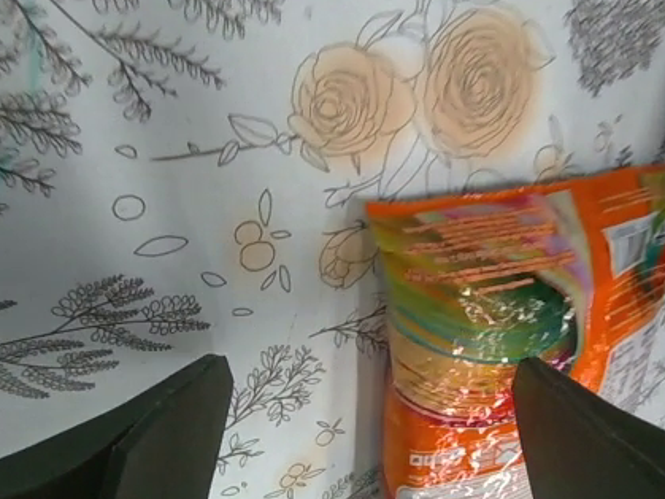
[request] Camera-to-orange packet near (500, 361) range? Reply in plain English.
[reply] Around 16.4 centimeters.
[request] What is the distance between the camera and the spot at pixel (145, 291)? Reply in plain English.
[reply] Looks like 14.2 centimeters.
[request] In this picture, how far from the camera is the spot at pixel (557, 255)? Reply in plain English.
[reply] Looks like 17.3 centimeters.
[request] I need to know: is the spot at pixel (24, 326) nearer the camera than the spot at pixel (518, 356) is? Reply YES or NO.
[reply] YES
